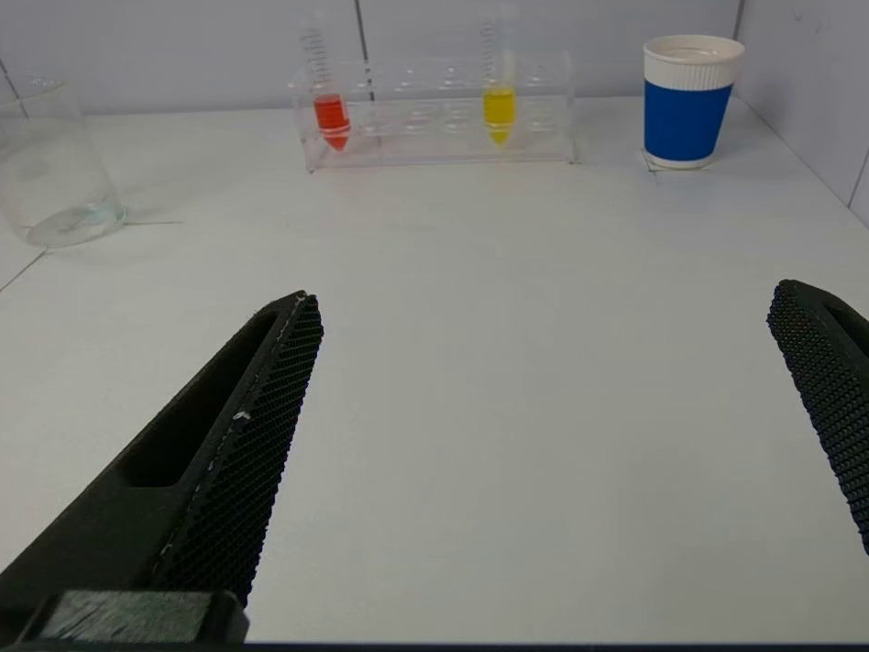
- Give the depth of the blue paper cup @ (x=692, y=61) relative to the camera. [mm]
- ~441 millimetres
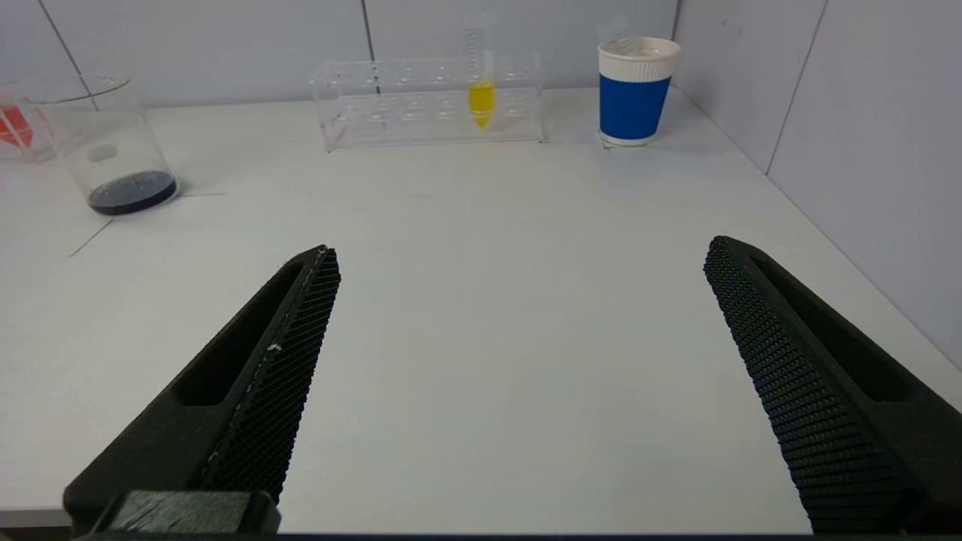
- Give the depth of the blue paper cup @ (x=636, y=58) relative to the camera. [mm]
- ~445 millimetres
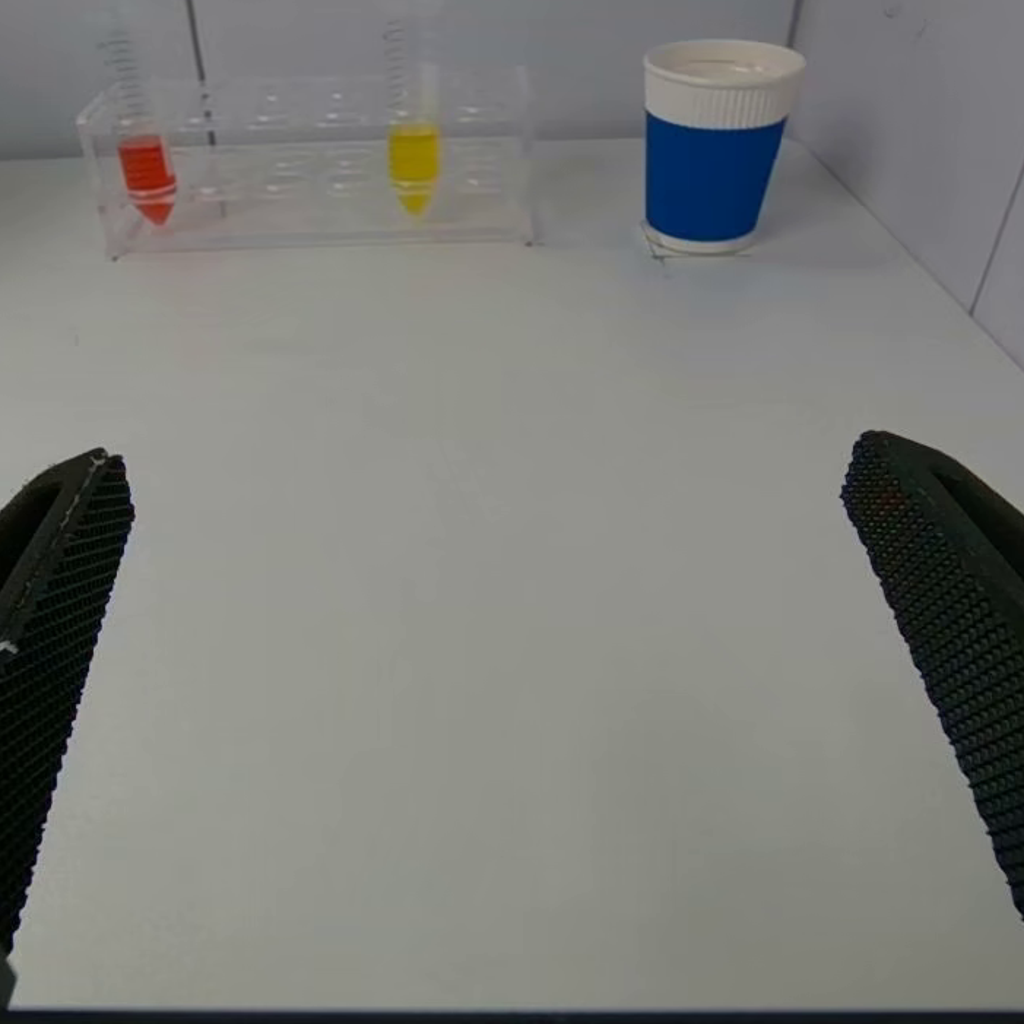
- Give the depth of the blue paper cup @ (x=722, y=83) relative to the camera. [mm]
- ~440 millimetres
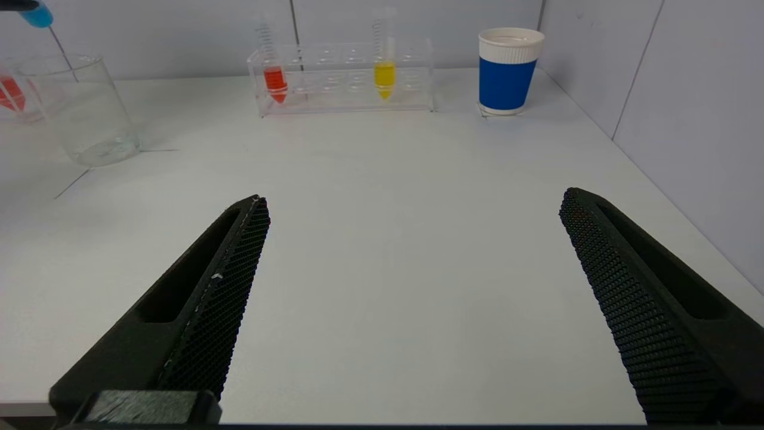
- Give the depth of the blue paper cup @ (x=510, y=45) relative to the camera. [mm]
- ~440 millimetres
